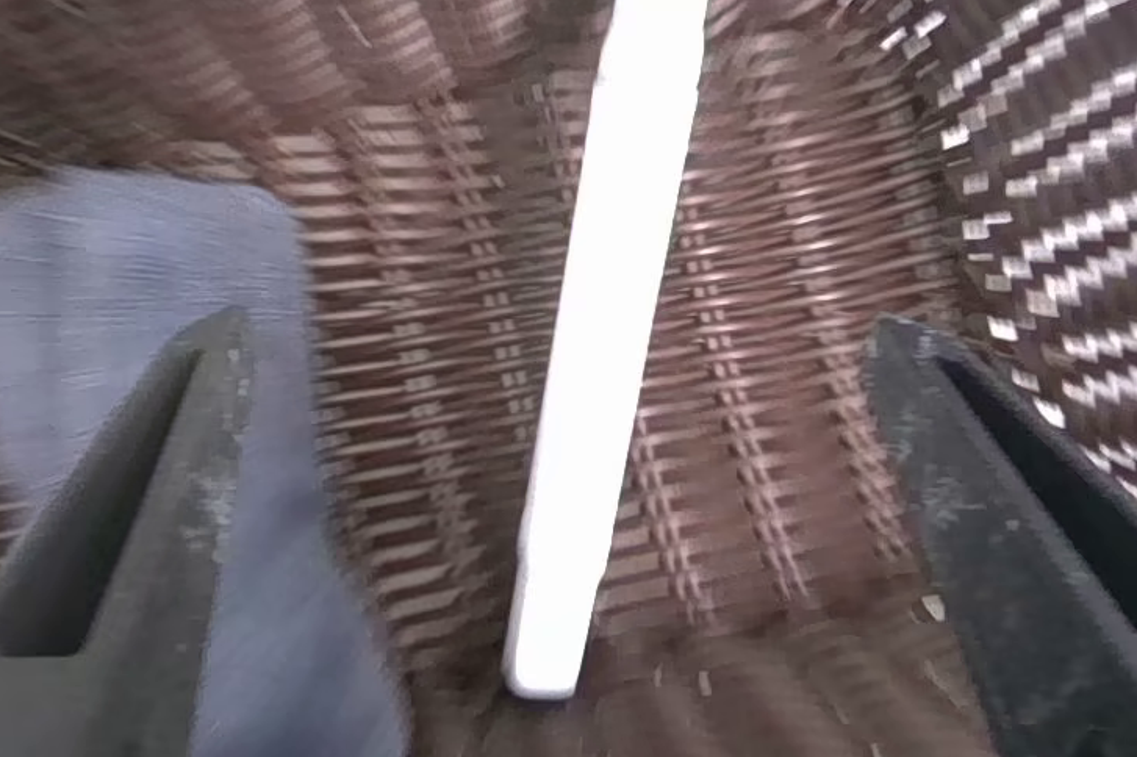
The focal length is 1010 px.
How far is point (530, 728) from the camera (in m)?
0.194
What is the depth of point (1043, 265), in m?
0.202
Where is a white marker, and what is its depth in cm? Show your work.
Location: (649, 63)
Opposite edges: (565, 274), (657, 292)
Size in the image = √((657 - 565)² + (292 - 274)²) = 94 px
True size ≈ 1.7 cm
Depth = focal length · true size / size in the image = 1010 · 1.7 / 94 = 18.3 cm
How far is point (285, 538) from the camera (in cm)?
17.0
